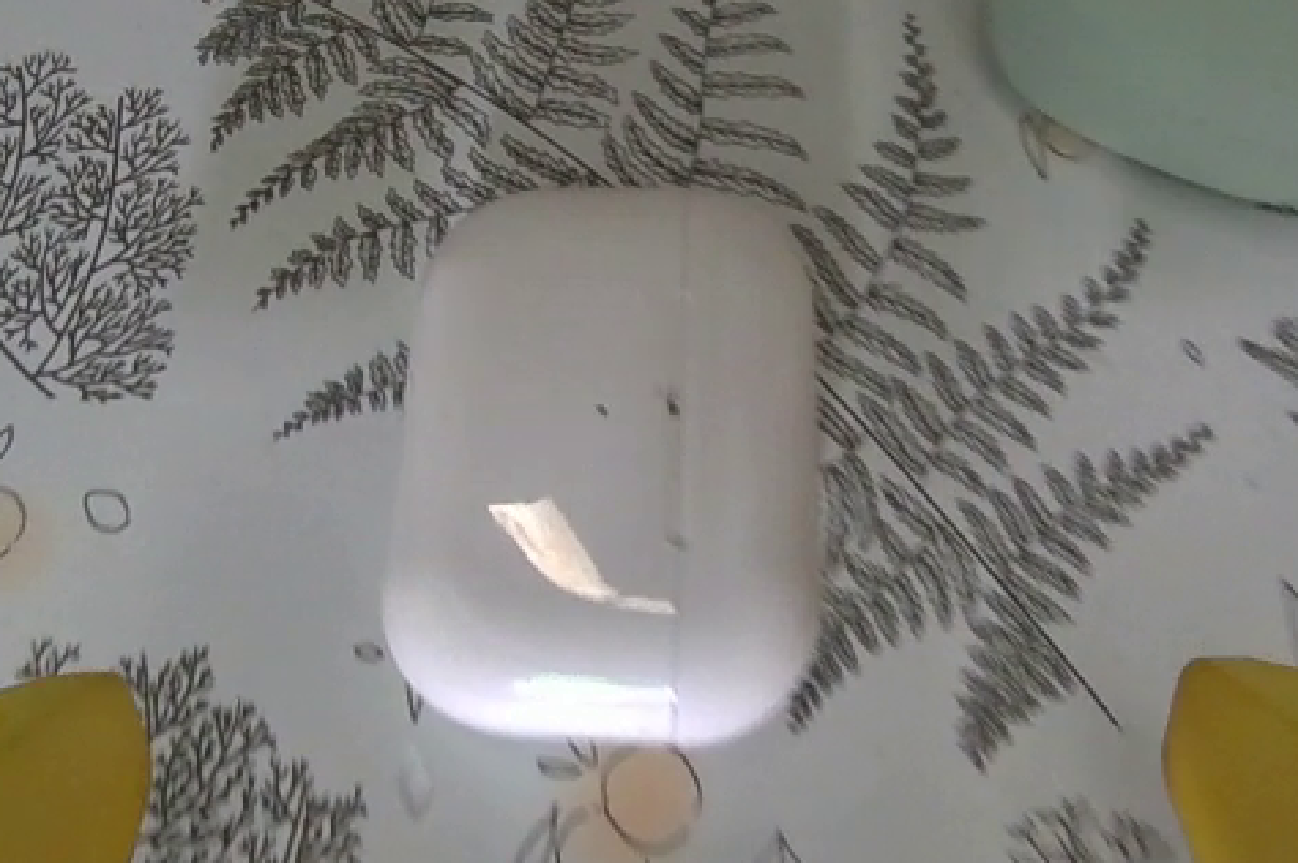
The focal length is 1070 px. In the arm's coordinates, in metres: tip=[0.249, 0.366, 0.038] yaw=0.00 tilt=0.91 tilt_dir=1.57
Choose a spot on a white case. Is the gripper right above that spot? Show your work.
White case: at (605, 462)
Spot straight below the gripper: (656, 731)
Offset right in the image ≈ -0.005 m
Offset up in the image ≈ 0.027 m
Image right, in the arm's axes = (cos(yaw), sin(yaw)) = (cos(0.00), sin(0.00)) = (1.000, 0.000)
Image up, in the arm's axes = (-sin(yaw), cos(yaw)) = (0.000, 1.000)
Move = offset right × image right + offset up × image up = -0.005 × (1.000, 0.000) + 0.027 × (0.000, 1.000) = (-0.005, 0.027) m
Goal = tip + move = (0.249, 0.366) + (-0.005, 0.027) = (0.244, 0.393) m
Distance to move = √((-0.005)² + 0.027²) = 0.027 m
Lined up (within 0.02 m)? 0.027 ≥ 0.02, so no
